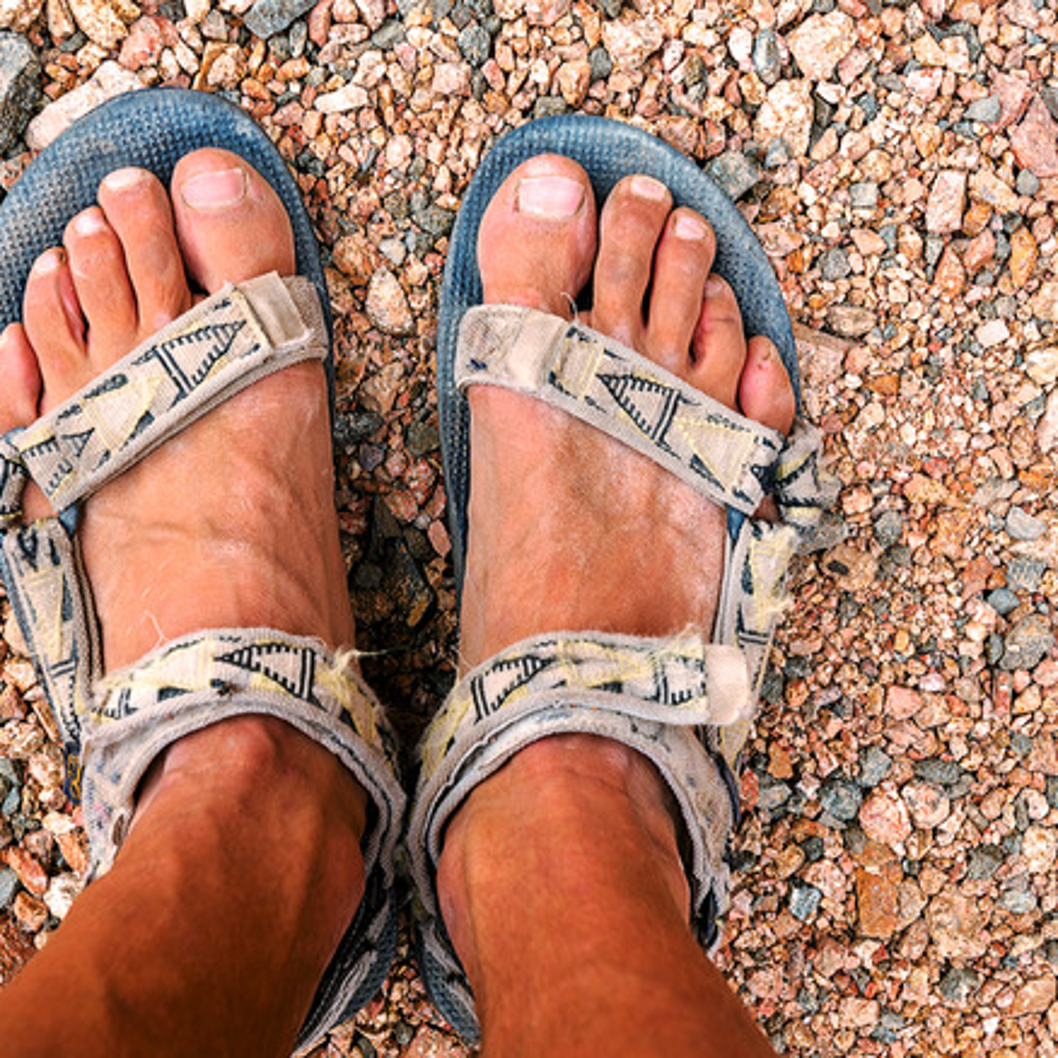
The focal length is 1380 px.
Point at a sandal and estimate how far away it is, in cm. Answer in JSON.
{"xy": [124, 438], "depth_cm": 38.6}
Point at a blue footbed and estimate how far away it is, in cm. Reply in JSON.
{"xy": [44, 225], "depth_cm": 39.6}
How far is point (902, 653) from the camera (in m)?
0.395
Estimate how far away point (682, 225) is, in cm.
39.2
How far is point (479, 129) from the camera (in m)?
0.402
